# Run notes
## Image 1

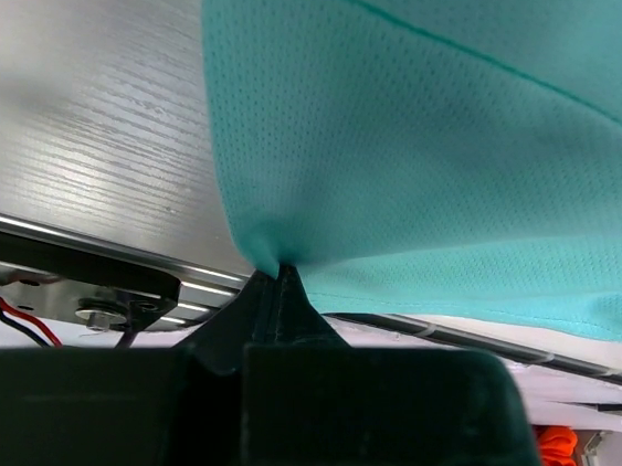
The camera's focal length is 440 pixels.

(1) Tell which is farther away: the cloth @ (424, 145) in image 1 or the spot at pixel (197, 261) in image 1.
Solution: The spot at pixel (197, 261) in image 1.
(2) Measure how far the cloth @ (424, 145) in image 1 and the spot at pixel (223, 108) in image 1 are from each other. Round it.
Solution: 4 cm.
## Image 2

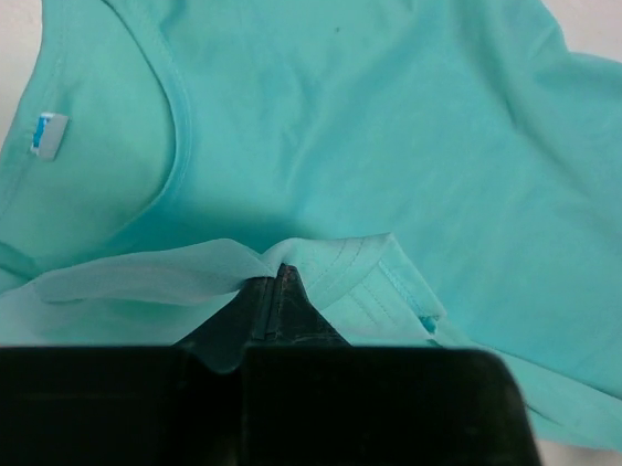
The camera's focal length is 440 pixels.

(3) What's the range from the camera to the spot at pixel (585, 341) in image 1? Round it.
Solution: 21 cm.
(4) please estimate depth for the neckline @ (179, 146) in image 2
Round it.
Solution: 26 cm.
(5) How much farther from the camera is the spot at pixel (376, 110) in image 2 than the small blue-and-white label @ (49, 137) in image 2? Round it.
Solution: 6 cm.
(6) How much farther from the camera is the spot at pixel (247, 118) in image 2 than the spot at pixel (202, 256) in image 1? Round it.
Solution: 13 cm.
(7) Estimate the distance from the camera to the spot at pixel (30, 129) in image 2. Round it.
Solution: 23 cm.
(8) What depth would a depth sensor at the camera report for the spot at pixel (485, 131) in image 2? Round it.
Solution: 32 cm.
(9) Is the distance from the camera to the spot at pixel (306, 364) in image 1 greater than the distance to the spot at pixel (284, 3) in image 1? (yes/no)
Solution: No.
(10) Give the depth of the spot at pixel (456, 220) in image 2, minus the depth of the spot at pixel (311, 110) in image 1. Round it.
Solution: 25 cm.
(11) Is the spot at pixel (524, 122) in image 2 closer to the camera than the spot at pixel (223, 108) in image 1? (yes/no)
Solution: No.
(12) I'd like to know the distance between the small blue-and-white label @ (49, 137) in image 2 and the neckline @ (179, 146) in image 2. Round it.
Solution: 7 cm.
